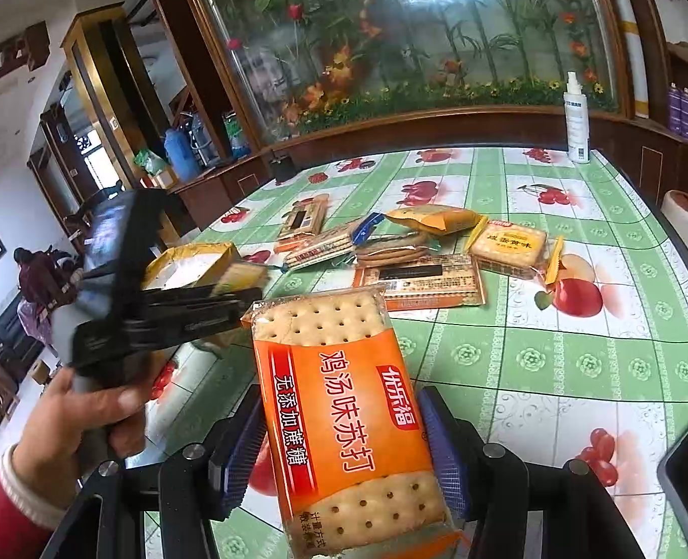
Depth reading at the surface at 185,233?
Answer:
85.1 in
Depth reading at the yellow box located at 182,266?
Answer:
19.9 in
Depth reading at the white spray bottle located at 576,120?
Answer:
14.8 in
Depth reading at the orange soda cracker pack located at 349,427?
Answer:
3.7 in
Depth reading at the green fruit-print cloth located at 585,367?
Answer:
6.6 in
